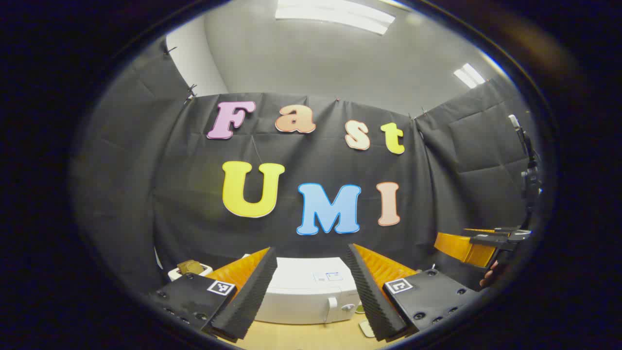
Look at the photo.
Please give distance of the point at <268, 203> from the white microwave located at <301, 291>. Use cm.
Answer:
Roughly 52.5 centimeters in a straight line.
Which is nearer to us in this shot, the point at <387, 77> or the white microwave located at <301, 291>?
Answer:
The nearer one is the white microwave located at <301, 291>.
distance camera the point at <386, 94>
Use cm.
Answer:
The depth is 195.3 centimeters.
